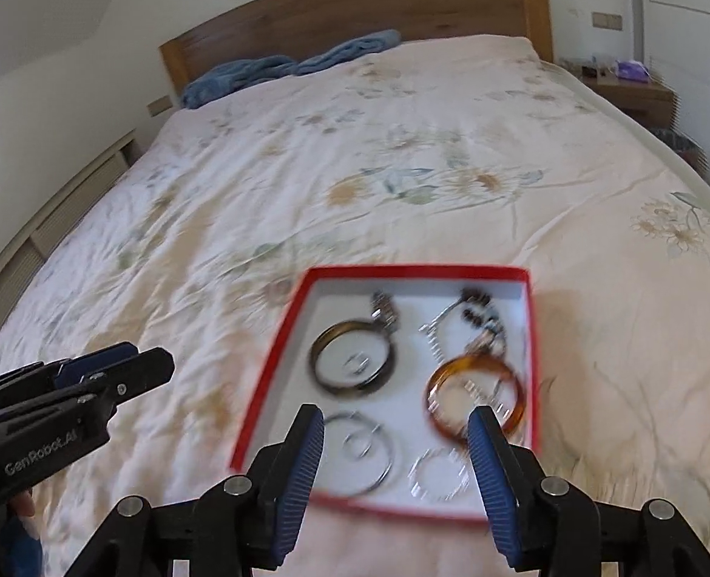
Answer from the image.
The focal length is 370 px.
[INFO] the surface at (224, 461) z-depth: 28.2 centimetres
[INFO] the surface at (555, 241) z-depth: 33.9 centimetres
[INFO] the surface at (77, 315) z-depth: 52.0 centimetres
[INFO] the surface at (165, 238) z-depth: 62.6 centimetres
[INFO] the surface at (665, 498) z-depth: 15.1 centimetres
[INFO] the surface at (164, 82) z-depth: 168.6 centimetres
